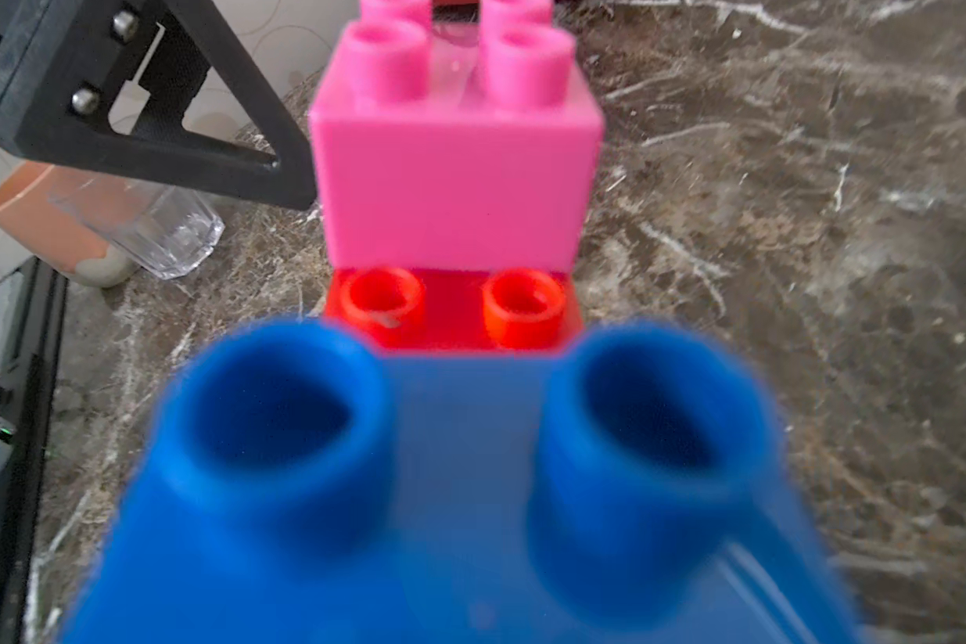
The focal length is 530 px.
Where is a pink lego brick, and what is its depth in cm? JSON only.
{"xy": [516, 128], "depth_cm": 5.7}
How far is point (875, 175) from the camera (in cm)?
21.2
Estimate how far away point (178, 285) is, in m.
0.405
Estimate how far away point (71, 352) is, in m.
0.418
